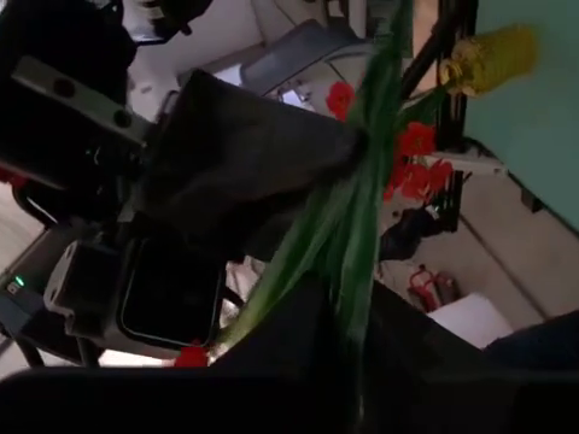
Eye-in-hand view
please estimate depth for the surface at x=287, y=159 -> Depth: 12.4 centimeters.
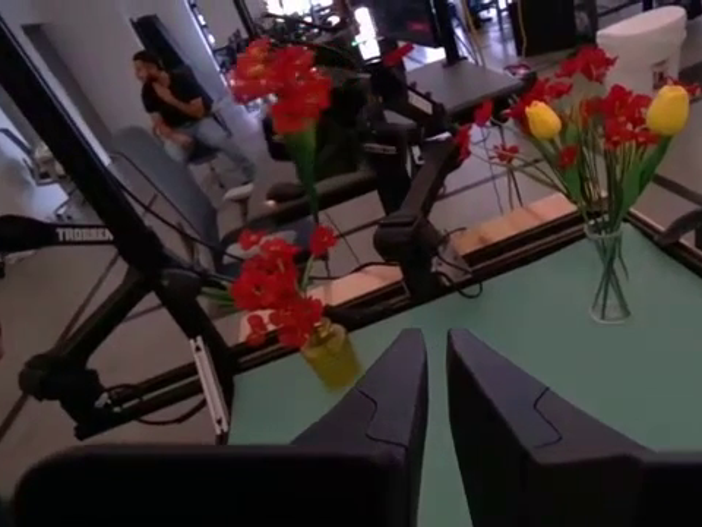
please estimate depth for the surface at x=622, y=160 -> Depth: 50.7 centimeters.
